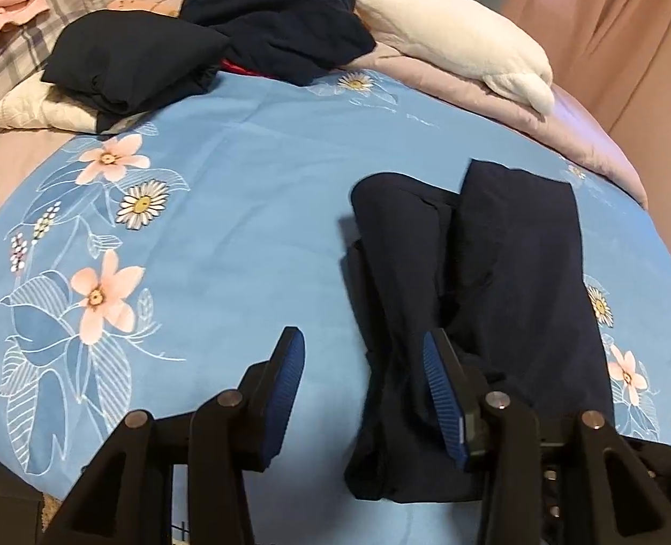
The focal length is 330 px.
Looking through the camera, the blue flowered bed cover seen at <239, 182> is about 345 mm away.
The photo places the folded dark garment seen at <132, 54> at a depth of 300 mm.
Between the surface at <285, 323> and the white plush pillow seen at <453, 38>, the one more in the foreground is the surface at <285, 323>.
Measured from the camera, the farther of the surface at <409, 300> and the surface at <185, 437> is the surface at <409, 300>.
